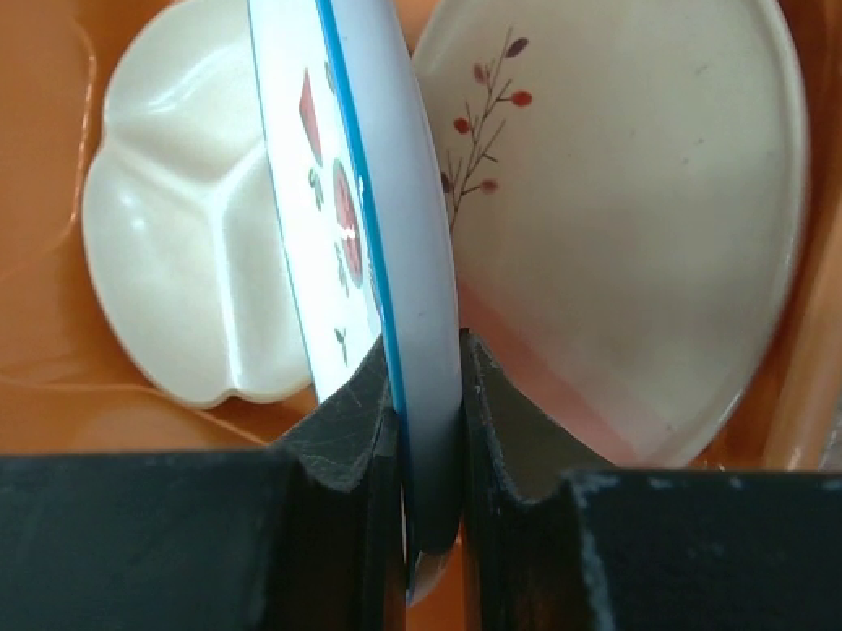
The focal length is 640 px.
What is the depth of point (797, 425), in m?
0.123
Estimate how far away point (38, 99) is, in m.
0.336
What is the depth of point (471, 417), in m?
0.094
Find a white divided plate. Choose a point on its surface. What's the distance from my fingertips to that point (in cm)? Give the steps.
Where the fingertips would meet: at (435, 344), depth ≈ 14.9 cm
White divided plate: at (180, 234), depth ≈ 35.8 cm
Forward = object depth − fingertip depth = 35.8 − 14.9 = 20.9 cm
Right of the fingertips ≈ -14.5 cm
Down from the fingertips ≈ -3.7 cm
Distance = √(forward² + right² + down²) = √(20.9² + (-14.5)² + (-3.7)²) = 25.7 cm
